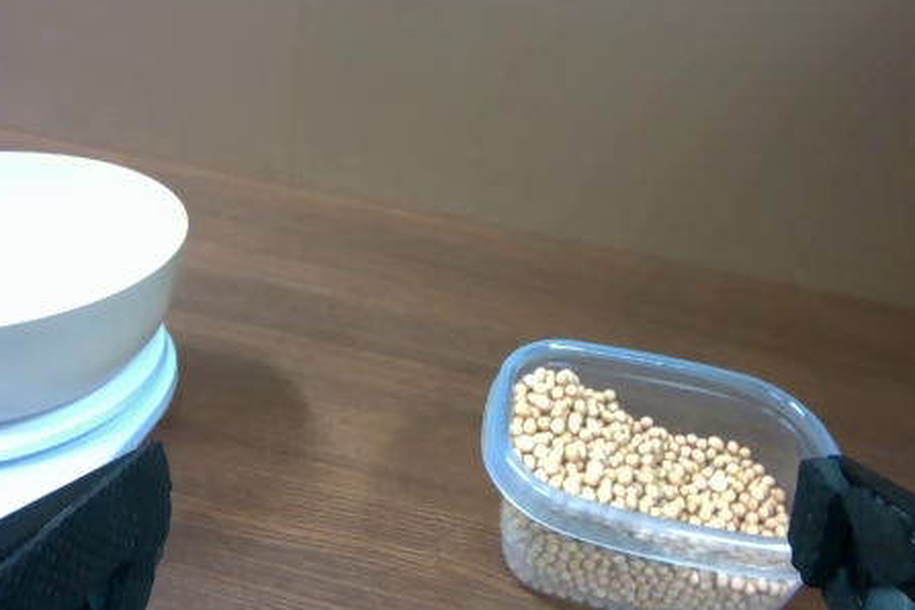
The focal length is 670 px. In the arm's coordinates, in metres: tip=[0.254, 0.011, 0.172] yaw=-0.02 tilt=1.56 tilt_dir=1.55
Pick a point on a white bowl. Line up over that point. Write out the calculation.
White bowl: at (15, 244)
Spot straight below the gripper: below the picture
Gap right in the picture ≈ -0.242 m
Gap up in the picture ≈ 0.249 m
Picture right, in the arm's axes = (cos(yaw), sin(yaw)) = (cos(-0.02), sin(-0.02)) = (1.000, -0.020)
Picture up, in the arm's axes = (-sin(yaw), cos(yaw)) = (0.020, 1.000)
Move = gap right × picture right + gap up × picture up = -0.242 × (1.000, -0.020) + 0.249 × (0.020, 1.000) = (-0.237, 0.254) m
Goal = tip + move = (0.254, 0.011) + (-0.237, 0.254) = (0.017, 0.265) m
Distance to move = √((-0.237)² + 0.254²) = 0.347 m
Lined up before the move (within 0.02 m)? 0.347 ≥ 0.02, so no
